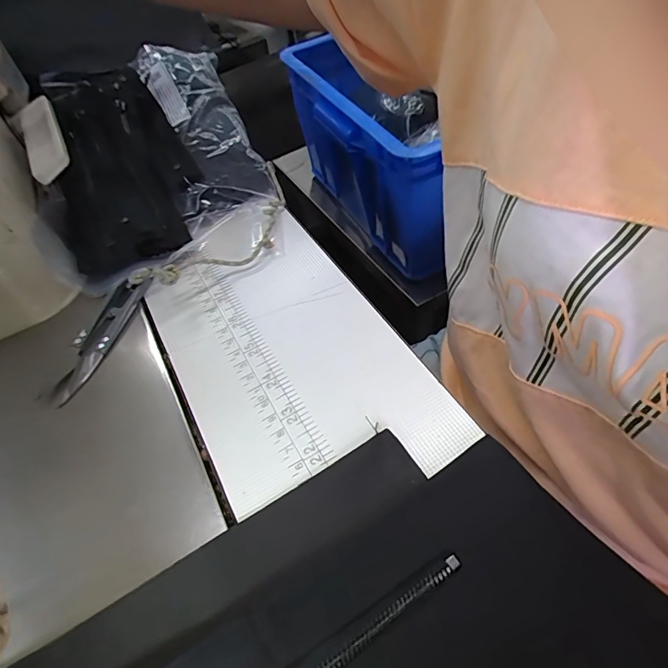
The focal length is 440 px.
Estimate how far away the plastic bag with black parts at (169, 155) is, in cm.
36.5
